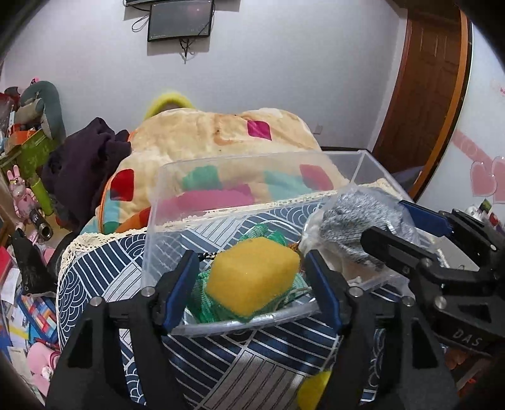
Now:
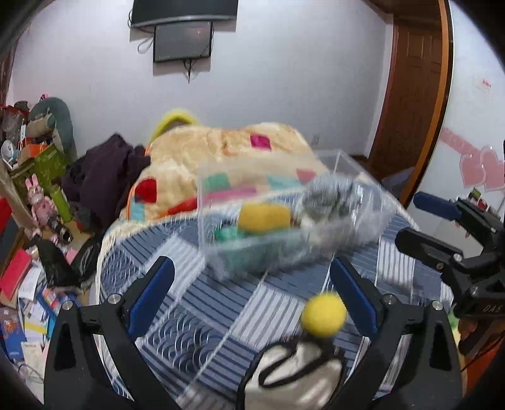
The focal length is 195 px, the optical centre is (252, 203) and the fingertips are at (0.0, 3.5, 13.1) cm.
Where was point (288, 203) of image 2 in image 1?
[292, 225]
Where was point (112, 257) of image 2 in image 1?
[69, 280]
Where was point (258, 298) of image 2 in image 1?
[241, 365]
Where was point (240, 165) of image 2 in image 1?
[233, 157]
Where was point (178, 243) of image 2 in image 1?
[140, 271]
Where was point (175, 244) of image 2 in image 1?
[136, 272]
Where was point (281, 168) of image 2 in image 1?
[281, 162]
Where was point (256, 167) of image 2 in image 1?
[252, 160]
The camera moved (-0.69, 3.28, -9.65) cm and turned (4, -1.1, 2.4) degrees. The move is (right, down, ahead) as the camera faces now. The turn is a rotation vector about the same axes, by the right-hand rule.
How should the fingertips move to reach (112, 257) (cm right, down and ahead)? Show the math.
Same point in image 1: (69, 280)
Lens distortion: too large to triangulate
Depth ≈ 23.9 cm
Right of the camera ≈ -22.1 cm
Down from the camera ≈ 8.5 cm
Offset = (right, down, depth) - fingertips = (-22.1, 8.5, 23.9) - (0.0, 3.5, 13.1) = (-22.1, 5.0, 10.8) cm
If I closed now, would that point be between the fingertips? no
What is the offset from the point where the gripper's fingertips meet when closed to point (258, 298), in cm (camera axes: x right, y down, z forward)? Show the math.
Same point in image 1: (241, 365)
Lens distortion: too large to triangulate
Depth ≈ 20.8 cm
Right of the camera ≈ 0.6 cm
Down from the camera ≈ 11.0 cm
Offset = (right, down, depth) - fingertips = (0.6, 11.0, 20.8) - (0.0, 3.5, 13.1) = (0.6, 7.5, 7.7) cm
If I closed now, would that point be between the fingertips? no
